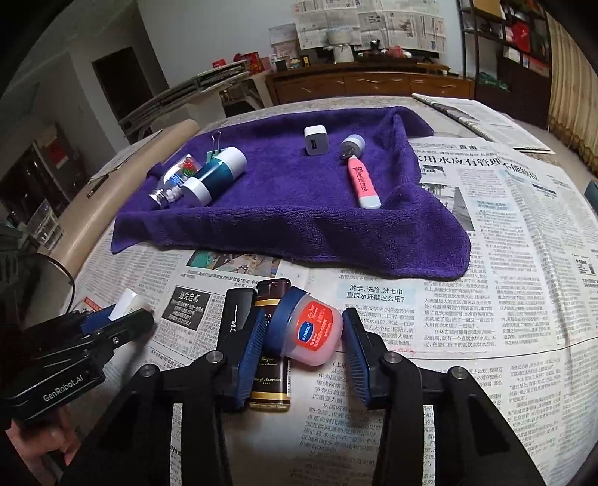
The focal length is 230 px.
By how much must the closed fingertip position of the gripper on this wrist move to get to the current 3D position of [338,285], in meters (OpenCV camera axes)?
(0.020, -0.018, 0.013)

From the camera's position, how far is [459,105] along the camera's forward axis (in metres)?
0.321

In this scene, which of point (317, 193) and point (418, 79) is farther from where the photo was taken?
point (418, 79)

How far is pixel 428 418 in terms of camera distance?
0.082 metres

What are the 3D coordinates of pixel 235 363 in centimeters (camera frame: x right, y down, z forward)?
(-2.5, 3.9, 7.5)

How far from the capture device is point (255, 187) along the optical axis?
8.89 inches

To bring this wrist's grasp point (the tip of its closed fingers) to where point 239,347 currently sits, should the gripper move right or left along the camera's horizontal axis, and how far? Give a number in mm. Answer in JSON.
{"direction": "left", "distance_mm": 26}

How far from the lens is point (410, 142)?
0.783ft

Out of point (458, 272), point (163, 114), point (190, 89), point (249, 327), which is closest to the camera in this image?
point (249, 327)

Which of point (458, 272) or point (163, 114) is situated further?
point (163, 114)

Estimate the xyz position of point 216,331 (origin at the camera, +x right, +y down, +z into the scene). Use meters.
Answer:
(-0.057, 0.050, 0.139)

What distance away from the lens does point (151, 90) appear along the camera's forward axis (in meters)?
2.502

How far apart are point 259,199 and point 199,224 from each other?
2.59 inches

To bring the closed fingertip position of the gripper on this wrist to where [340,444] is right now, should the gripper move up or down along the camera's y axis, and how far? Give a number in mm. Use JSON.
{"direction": "down", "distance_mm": 56}

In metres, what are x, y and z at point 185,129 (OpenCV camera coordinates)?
(-0.299, -0.317, 0.464)

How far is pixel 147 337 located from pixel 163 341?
0.020m

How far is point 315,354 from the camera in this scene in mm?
102

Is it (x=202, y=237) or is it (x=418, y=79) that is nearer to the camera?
(x=202, y=237)

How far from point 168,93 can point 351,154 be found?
1430 mm

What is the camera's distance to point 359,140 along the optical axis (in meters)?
0.209

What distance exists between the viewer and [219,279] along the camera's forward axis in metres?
0.165

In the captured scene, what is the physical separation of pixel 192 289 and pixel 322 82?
79.56 inches

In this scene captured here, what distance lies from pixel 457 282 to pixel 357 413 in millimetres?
98

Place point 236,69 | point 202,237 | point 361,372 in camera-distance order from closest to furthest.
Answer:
point 361,372 → point 202,237 → point 236,69

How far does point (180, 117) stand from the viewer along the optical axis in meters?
1.134

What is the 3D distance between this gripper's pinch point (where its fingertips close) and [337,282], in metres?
0.032

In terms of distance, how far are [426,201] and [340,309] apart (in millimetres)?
82
